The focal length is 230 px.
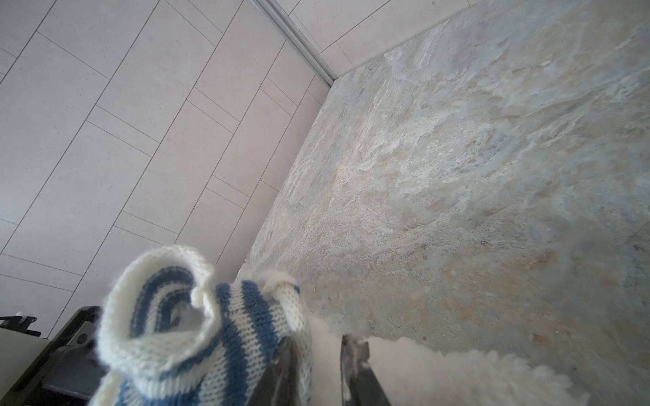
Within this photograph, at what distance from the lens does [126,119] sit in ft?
1.708

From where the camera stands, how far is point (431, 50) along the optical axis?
1.371 ft

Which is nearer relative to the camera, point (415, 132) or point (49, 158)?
point (415, 132)

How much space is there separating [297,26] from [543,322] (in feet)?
2.559

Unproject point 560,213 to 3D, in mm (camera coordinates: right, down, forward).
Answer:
(213, -4, 197)

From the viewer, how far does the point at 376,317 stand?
0.280m

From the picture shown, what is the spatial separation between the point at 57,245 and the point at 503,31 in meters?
0.887

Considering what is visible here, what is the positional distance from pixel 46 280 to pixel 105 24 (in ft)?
1.727

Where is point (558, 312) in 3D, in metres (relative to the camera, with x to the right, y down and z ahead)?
(0.188, 0.066, 0.174)

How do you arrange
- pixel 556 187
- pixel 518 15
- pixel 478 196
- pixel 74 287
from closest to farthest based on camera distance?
pixel 556 187 → pixel 478 196 → pixel 518 15 → pixel 74 287

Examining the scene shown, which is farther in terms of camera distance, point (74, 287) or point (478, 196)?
point (74, 287)

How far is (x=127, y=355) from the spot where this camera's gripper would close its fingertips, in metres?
0.062

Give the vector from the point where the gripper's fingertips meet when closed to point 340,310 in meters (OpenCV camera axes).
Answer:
(0.040, 0.071, 0.230)

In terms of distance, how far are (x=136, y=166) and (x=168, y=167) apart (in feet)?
0.207

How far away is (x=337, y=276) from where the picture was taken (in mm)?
355

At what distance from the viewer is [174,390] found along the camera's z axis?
73 mm

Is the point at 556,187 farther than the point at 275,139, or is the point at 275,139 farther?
the point at 275,139

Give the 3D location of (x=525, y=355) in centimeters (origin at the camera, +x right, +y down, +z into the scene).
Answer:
(16.5, 9.9, 17.7)

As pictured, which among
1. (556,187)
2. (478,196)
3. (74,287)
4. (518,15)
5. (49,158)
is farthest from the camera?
(74,287)

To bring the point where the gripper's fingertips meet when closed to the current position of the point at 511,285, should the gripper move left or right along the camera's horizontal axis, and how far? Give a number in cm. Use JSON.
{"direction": "right", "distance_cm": 17.6}

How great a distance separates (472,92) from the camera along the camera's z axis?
1.030ft

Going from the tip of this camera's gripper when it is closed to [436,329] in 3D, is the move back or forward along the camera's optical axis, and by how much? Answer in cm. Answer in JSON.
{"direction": "forward", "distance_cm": 13.4}

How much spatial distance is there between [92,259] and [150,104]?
1.191 ft

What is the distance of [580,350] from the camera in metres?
0.159

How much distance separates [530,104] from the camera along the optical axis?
0.828ft

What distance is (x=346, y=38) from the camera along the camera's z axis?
0.600 meters

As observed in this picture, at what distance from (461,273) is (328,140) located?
1.388ft
